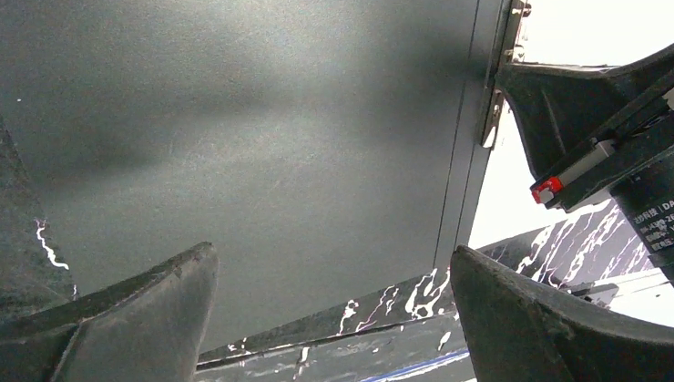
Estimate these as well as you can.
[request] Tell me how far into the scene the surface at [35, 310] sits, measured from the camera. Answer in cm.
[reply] 19.1 cm from the camera.
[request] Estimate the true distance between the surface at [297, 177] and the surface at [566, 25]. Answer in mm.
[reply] About 212 mm, straight-line.
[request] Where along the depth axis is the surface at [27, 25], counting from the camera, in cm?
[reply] 14.3 cm or so.
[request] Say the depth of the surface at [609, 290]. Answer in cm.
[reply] The surface at [609, 290] sits about 54.3 cm away.
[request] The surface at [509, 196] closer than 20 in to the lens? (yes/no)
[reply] Yes
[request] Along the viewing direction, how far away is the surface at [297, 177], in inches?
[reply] 8.8 in, roughly.
